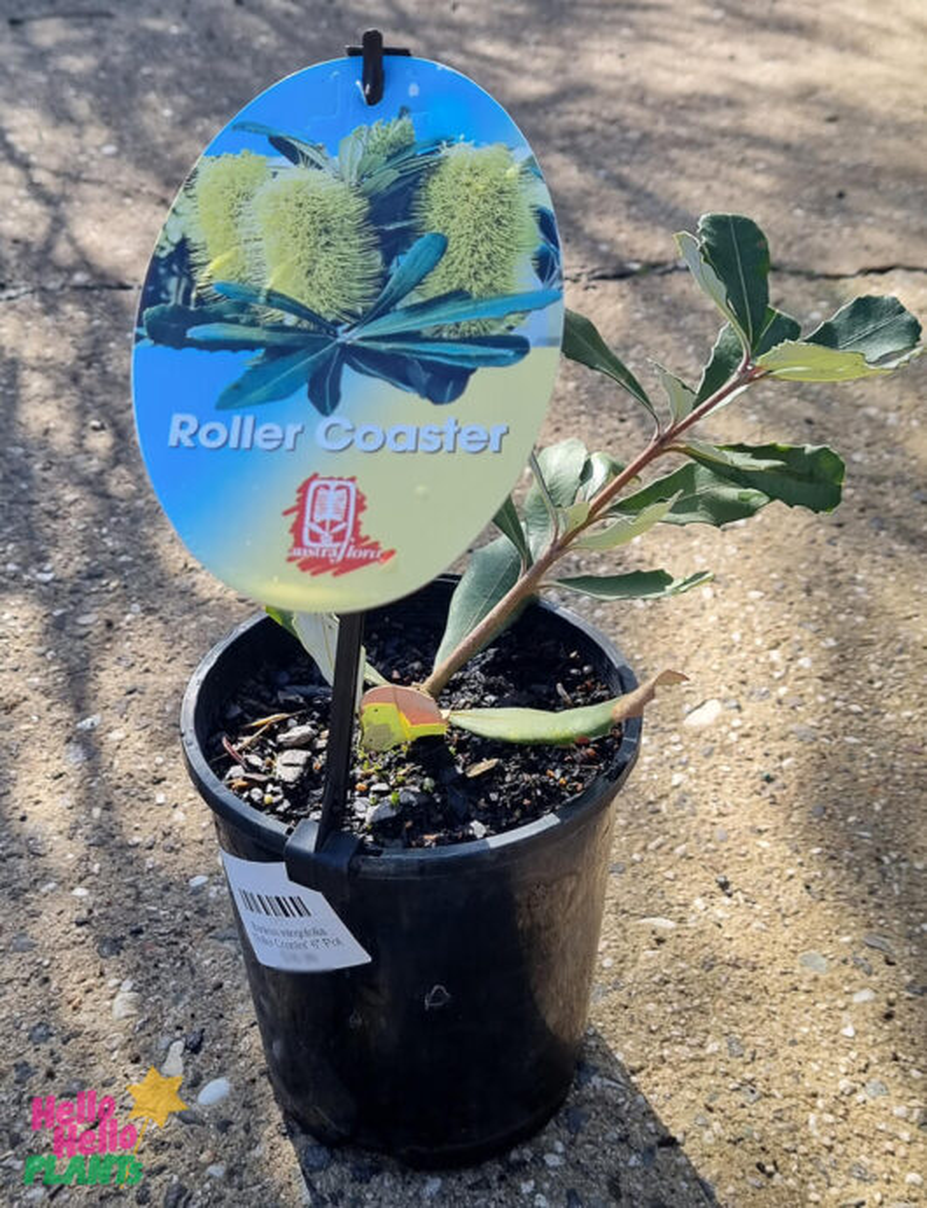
[request] Depth of the potted plant from the viewer?
[reply] 58.9 cm
[request] How far does the camera sit from the black plastic stake at pixel [341, 722]?
[reply] 52.6 cm
[request] How big is the plastic nursery pot at pixel [429, 944] along its longest side?
[reply] 16.6 cm
[request] Distance from the potted plant at pixel [492, 745] to the black plastic stake at pixel [341, 722]?
[reply] 7.7 cm
[request] Along its longest axis, how long is the potted plant?
[reply] 29.8 cm
[request] Kindly provide the distance between the plastic nursery pot at pixel [429, 944] and the pot rim at pixel [411, 855].
[reply] 3.4 cm
